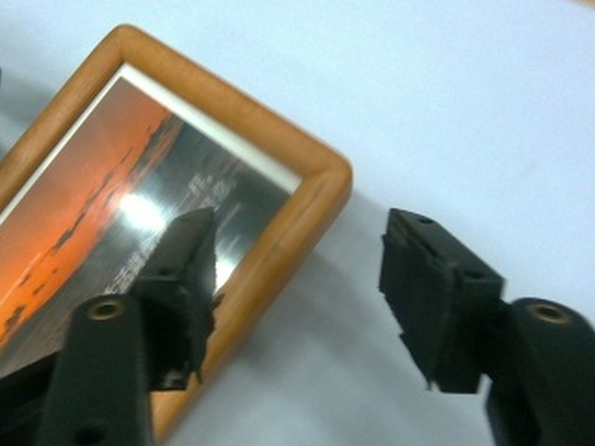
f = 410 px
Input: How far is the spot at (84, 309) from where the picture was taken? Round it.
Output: 0.06 metres
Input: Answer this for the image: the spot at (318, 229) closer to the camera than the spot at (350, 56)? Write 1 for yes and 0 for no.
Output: 1
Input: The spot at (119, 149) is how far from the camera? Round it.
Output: 0.15 metres
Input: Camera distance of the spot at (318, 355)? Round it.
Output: 0.17 metres
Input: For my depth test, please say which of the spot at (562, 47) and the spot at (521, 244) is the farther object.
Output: the spot at (562, 47)
